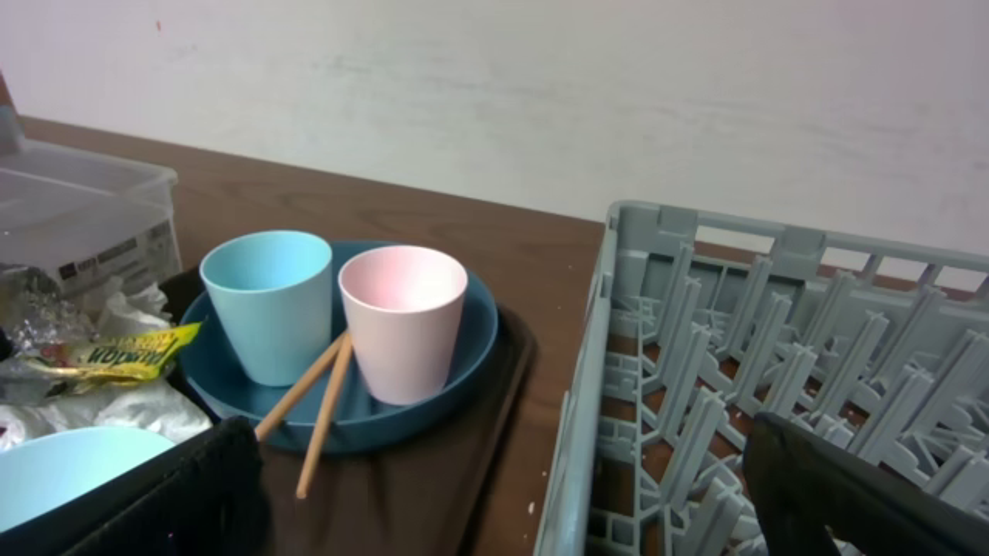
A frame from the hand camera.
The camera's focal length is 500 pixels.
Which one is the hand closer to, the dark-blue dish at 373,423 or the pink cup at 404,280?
The dark-blue dish.
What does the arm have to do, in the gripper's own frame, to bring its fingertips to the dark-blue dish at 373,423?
2.5 inches left / 4.4 inches down / 5.4 inches forward.
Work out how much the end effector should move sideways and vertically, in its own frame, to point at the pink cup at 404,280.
2.3 inches left / 2.7 inches down.
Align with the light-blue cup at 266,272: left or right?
Left.
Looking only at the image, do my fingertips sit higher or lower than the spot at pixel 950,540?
Higher.
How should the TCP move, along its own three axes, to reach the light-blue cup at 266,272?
5.9 inches left / 2.6 inches down / 9.1 inches forward.
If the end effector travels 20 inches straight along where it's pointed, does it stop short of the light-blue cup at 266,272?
Nope.
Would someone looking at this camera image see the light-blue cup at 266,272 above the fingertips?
Yep.
